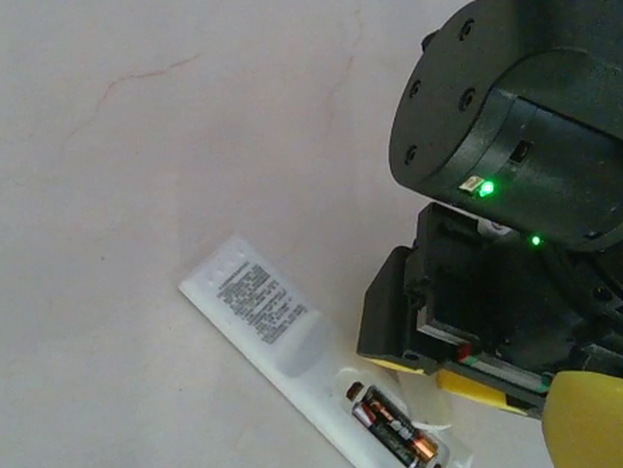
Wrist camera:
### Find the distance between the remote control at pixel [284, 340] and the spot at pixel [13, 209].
Around 17.0 cm.

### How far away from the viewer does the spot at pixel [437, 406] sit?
Around 32.5 cm.

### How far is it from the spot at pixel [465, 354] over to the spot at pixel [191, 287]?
Around 14.6 cm.

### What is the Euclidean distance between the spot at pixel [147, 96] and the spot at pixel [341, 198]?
Around 14.7 cm.

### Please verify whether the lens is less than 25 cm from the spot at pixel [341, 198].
No.

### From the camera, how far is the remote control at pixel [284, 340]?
Around 30.2 cm.

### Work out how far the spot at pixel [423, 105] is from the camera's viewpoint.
Around 16.9 cm.

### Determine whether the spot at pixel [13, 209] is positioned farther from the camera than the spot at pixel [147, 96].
No.

